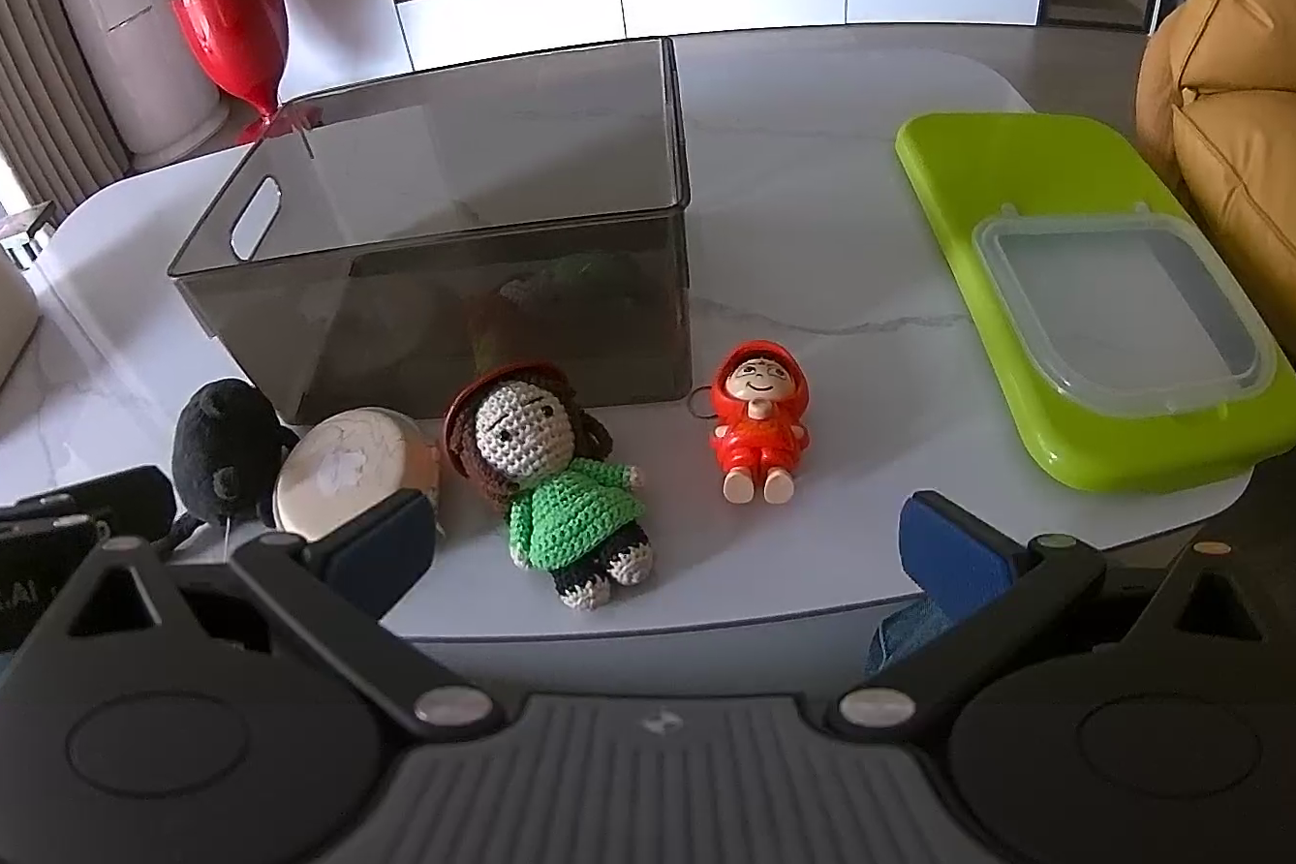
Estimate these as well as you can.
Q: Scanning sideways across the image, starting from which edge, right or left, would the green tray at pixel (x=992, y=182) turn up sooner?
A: right
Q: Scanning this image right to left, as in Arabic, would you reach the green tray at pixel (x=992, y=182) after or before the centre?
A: before
